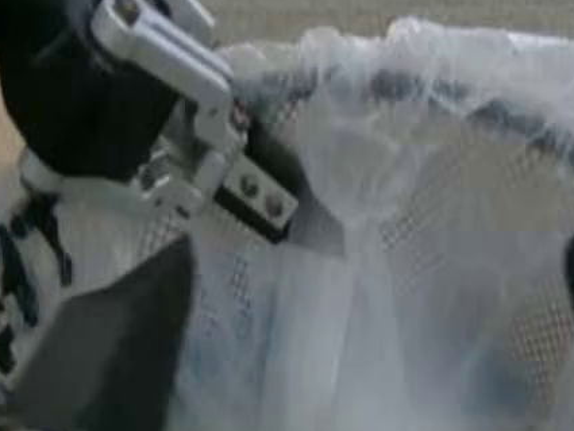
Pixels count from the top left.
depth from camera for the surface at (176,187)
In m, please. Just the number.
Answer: 0.153
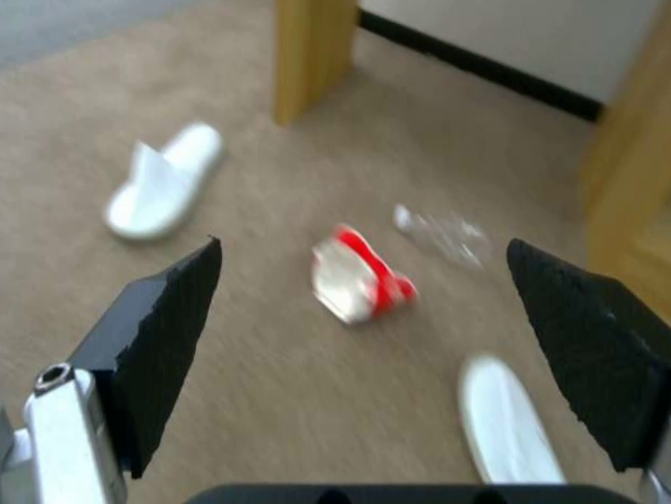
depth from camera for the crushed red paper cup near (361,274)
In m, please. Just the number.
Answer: 0.486
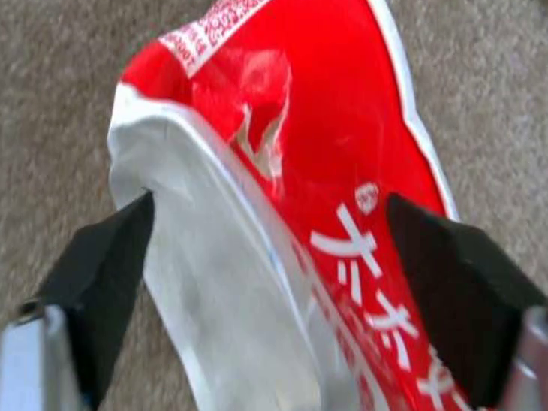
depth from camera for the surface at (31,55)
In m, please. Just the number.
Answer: 0.124
